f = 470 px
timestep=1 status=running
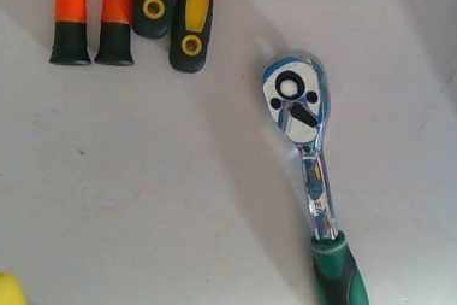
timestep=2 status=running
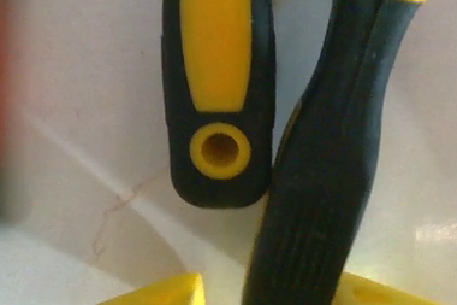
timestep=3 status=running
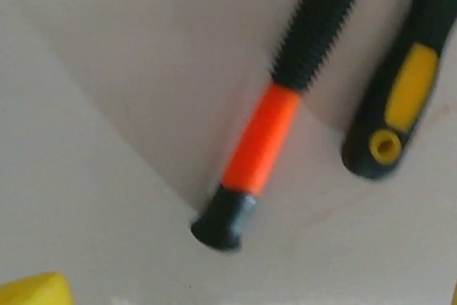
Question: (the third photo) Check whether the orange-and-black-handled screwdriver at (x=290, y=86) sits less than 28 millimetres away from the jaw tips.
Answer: no

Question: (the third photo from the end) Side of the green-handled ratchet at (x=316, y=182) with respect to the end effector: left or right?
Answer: right

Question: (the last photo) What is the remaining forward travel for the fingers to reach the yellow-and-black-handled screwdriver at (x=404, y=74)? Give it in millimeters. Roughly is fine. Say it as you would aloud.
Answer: forty-nine millimetres

